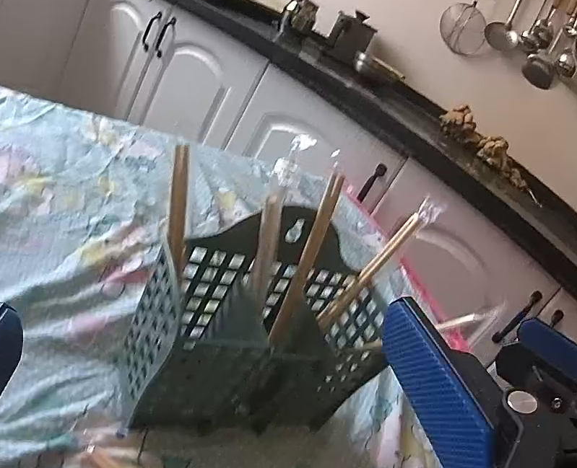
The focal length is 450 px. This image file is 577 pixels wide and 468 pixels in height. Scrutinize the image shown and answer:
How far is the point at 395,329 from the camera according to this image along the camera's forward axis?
11.6 cm

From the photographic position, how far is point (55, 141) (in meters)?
0.485

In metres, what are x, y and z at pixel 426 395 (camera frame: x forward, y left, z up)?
(0.096, -0.033, -0.038)

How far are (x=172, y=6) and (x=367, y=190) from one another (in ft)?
2.463

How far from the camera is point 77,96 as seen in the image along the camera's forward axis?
1397 millimetres

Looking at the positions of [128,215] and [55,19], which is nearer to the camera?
[128,215]

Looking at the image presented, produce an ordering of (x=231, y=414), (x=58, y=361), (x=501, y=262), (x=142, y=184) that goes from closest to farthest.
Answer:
(x=58, y=361)
(x=231, y=414)
(x=142, y=184)
(x=501, y=262)

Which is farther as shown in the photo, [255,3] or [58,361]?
[255,3]

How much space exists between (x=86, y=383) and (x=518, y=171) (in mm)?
1150

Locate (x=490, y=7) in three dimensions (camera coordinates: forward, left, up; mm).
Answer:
(1134, -653, 652)

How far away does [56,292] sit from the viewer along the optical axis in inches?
12.46

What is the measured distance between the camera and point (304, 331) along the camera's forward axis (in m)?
0.311

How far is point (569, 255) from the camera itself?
67.2cm

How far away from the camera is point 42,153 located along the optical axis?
449mm

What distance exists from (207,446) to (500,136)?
1091 millimetres

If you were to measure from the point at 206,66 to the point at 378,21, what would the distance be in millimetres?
644

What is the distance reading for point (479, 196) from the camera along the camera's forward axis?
74.6 centimetres

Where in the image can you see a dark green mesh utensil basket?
(233,365)
